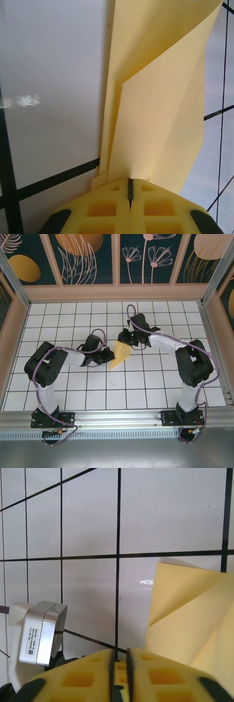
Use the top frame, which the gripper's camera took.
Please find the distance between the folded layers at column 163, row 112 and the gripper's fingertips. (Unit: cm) around 4.5 cm
